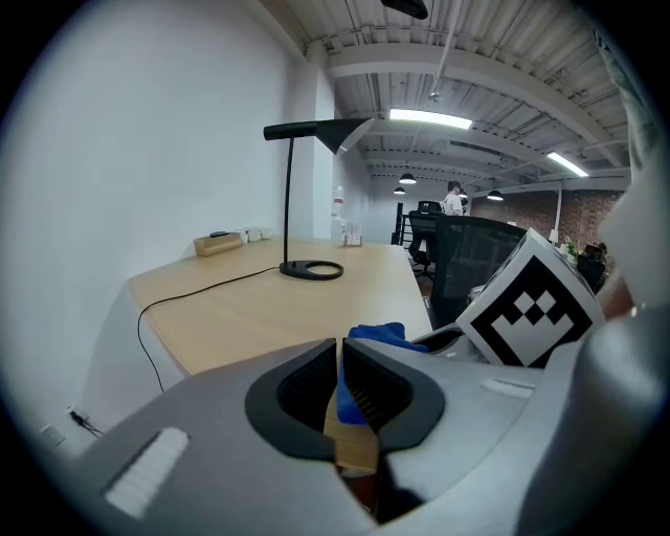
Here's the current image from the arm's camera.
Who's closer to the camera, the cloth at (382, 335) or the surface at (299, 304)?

The cloth at (382, 335).

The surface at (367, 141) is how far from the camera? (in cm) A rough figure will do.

Around 355 centimetres.

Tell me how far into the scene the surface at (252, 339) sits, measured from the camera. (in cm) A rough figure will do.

Around 22 centimetres.

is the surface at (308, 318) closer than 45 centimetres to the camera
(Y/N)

Y.

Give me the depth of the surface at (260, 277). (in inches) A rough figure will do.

Around 18 inches.

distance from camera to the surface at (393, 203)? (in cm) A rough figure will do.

Around 447 centimetres.

